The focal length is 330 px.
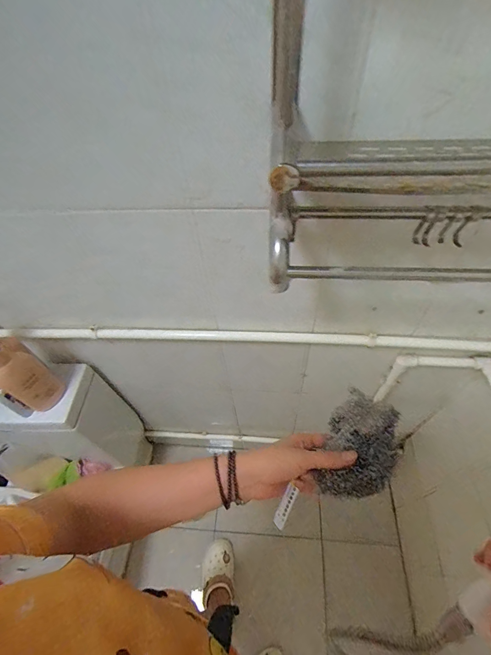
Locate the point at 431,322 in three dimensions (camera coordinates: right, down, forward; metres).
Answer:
(0.353, -0.009, 0.625)

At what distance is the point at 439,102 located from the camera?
341 mm

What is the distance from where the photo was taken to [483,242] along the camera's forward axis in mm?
465

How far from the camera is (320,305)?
0.62 metres

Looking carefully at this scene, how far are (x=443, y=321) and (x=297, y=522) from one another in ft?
3.19

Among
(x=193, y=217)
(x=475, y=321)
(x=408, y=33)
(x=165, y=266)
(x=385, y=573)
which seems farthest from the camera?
(x=385, y=573)

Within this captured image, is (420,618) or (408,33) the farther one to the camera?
(420,618)

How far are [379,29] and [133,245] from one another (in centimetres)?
38.9

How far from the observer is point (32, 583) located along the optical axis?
0.713ft

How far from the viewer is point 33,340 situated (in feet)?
2.39

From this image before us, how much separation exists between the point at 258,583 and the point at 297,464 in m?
1.09

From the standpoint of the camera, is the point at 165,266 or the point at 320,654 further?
the point at 320,654

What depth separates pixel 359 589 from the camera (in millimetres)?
1078

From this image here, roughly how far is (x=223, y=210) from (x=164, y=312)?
0.27m

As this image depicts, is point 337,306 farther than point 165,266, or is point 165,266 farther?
point 337,306

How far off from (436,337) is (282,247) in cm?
44.5

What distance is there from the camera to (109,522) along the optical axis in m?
0.34

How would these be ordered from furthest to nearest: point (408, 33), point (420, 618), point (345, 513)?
point (345, 513) > point (420, 618) > point (408, 33)

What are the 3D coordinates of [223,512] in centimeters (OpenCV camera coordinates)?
(-8.5, 70.9, 126.4)

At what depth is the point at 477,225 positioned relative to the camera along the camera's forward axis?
0.46 metres

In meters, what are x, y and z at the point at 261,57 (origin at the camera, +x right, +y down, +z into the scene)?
(0.016, -0.281, 0.342)

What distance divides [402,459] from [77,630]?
47.33 inches

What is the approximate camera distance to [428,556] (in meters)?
1.05
